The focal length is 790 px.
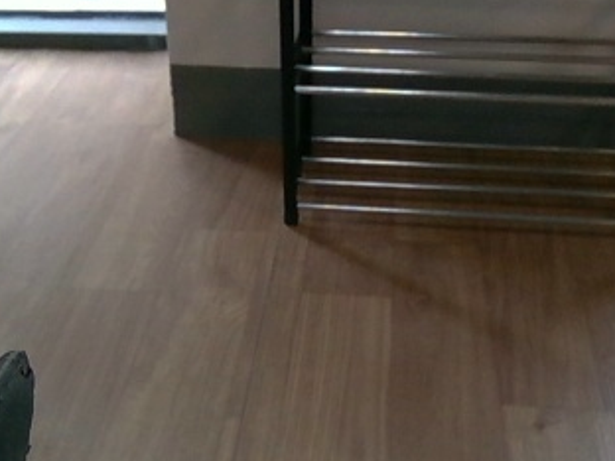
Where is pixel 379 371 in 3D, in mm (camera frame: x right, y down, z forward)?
(72, 141, 795)

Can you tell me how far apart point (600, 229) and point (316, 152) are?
1.342 ft

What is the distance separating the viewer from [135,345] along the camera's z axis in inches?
32.57

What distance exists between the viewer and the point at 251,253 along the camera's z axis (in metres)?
0.950

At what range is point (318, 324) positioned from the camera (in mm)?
850

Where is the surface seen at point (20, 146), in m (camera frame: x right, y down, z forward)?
(-0.437, -0.128, 1.184)

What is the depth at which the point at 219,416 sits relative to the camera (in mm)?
750

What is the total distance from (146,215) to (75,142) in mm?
249

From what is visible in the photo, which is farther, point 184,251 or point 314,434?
point 184,251

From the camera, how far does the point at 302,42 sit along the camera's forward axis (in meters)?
1.066

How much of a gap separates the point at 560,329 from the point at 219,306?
1.206 feet

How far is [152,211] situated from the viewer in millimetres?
1032

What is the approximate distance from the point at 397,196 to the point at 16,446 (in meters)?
0.975

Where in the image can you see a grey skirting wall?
[225,95]

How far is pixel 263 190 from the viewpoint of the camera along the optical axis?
3.500 ft

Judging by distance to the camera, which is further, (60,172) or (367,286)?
(60,172)

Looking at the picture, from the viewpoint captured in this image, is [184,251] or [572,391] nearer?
[572,391]

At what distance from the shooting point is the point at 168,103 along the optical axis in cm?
129.1
